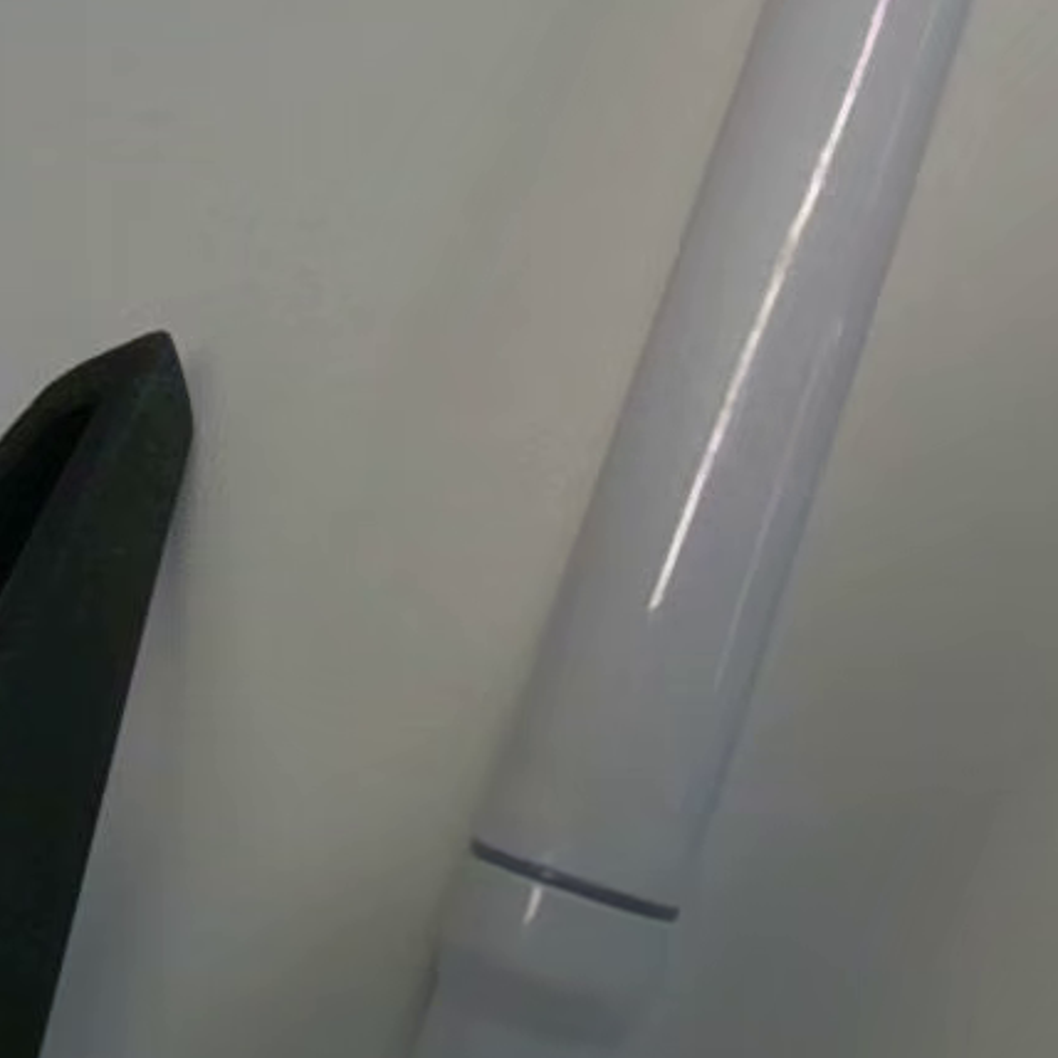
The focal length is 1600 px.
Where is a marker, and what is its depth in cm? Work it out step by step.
Pixel: (604, 792)
Edge pixels: (627, 397), (823, 457)
Size in pixels = √((823 − 627)² + (457 − 397)²) = 205 px
Real size ≈ 1.7 cm
Depth = focal length × real size / size in pixels = 1600 × 1.7 / 205 = 13.3 cm
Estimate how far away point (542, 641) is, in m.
0.13
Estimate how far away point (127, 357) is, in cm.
11.4
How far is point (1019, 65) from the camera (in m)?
0.14
